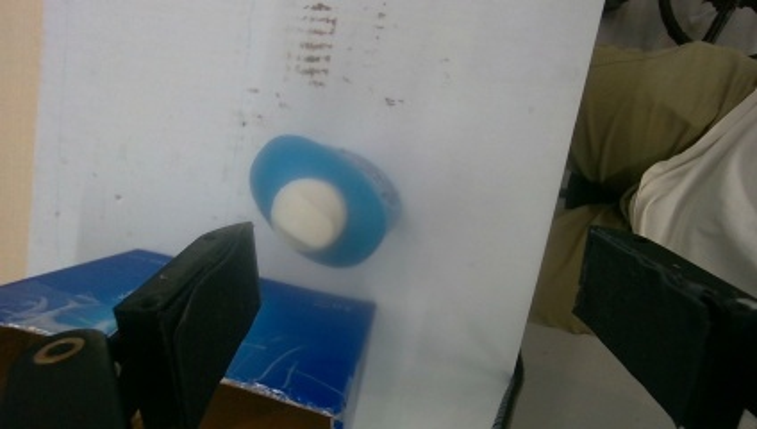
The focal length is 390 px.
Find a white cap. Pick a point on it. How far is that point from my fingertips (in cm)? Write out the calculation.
Where the fingertips would meet: pixel (411, 240), depth ~ 11.4 cm
White cap: pixel (307, 210), depth ~ 16.6 cm
Forward = object depth - fingertip depth = 16.6 - 11.4 = 5.2 cm
Right of the fingertips ~ -4.0 cm
Down from the fingertips ~ -1.0 cm
Distance = sqrt(forward**2 + right**2 + down**2) = sqrt(5.2**2 + (-4.0)**2 + (-1.0)**2) = 6.6 cm
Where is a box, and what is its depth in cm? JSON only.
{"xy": [288, 388], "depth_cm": 21.3}
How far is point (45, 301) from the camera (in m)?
0.247
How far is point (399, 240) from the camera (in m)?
0.361
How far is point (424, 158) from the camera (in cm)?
35.2
